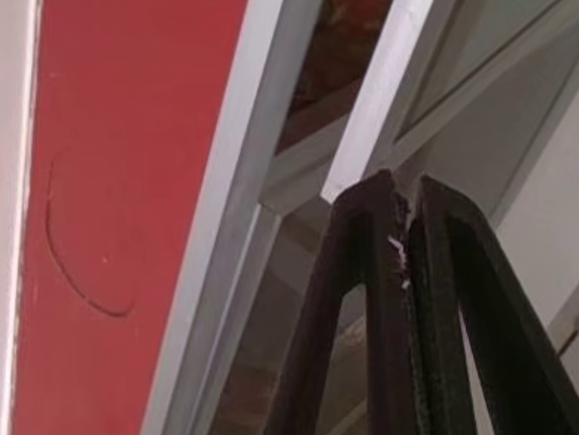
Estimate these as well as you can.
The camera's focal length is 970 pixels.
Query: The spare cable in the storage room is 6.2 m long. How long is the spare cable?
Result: 6.2 m
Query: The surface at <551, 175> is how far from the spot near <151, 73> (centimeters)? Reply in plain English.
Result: It comes to 78.9 centimetres.
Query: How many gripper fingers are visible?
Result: There are two gripper fingers.
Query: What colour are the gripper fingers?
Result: Black
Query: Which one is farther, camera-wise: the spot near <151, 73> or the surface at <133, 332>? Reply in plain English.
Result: Farther: the surface at <133, 332>
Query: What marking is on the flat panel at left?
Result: a thin, dark curved line
